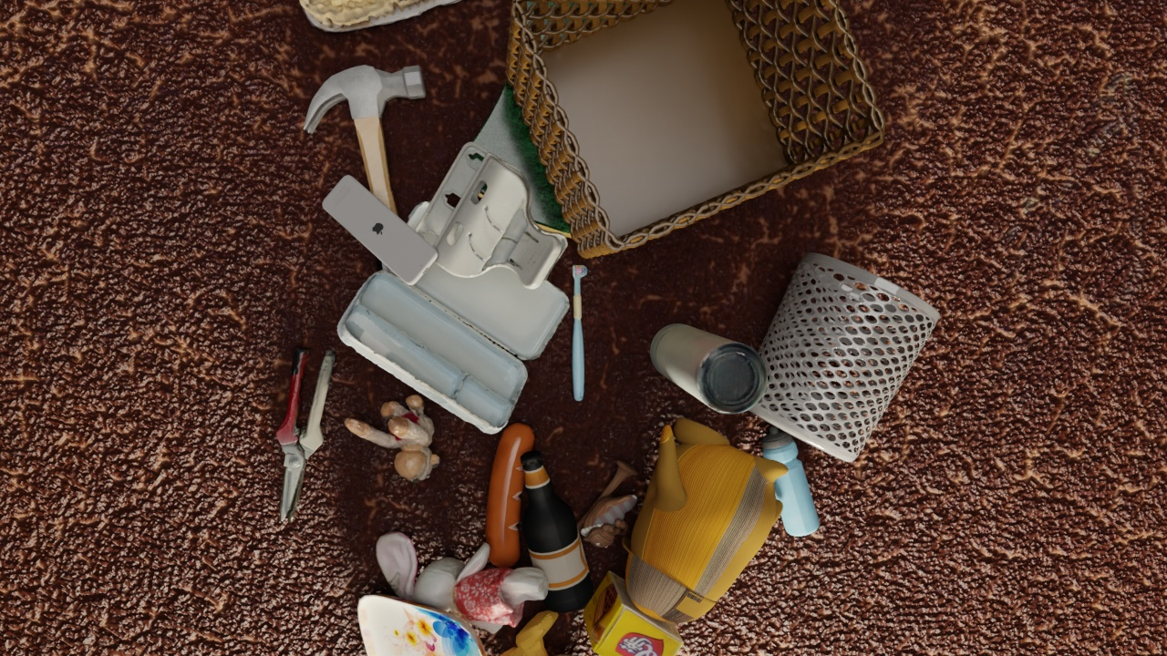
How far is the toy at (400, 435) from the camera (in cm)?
91.6
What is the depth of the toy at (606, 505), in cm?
95.0
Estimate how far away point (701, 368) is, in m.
0.824
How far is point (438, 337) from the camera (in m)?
0.867
